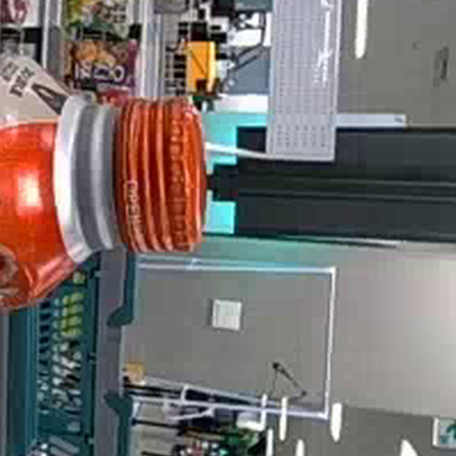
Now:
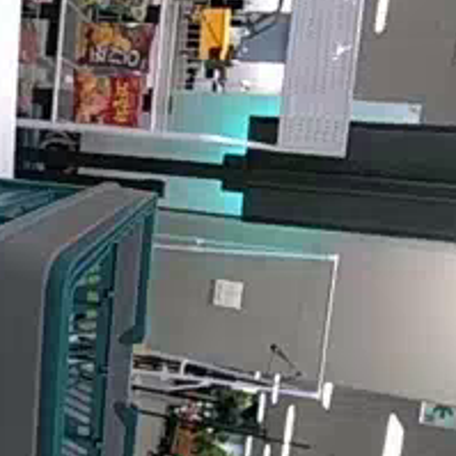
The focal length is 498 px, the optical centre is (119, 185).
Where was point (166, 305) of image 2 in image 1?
[164, 329]
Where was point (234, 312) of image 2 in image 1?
[234, 333]
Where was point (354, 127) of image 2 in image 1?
[340, 132]
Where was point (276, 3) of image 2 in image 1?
[258, 37]
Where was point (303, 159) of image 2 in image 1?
[292, 165]
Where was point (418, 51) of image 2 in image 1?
[399, 71]
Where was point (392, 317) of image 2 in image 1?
[395, 329]
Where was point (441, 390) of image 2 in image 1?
[451, 403]
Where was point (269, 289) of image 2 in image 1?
[268, 307]
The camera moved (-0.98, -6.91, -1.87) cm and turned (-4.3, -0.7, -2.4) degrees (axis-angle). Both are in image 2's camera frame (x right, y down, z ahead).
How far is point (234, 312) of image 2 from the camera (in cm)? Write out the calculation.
Same point in image 1: (234, 333)
Lens distortion: small
Without the rotation = (234, 333) rotated by (4.3, 0.7, 2.4) degrees = (233, 298)
Parallax in y = 298 - 312 = -14 px
Pixels from centre = 298 - 185 = 113 px
Depth = (focal length * move down - pixels from centre * move ahead) / parallax = (498 * (-6.91) - 113 * (-1.87)) / (-14) = (-3441.18 - (-211.31)) / (-14) = -3229.87 / (-14) = 230.7 cm
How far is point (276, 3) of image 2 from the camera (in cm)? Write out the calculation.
Same point in image 1: (258, 37)
Lens distortion: small
Without the rotation = (258, 37) rotated by (4.3, 0.7, 2.4) degrees = (275, 1)
Parallax in y = 1 - 3 = -2 px, too small to triangulate
Depth by eye ≈ 864.0 cm
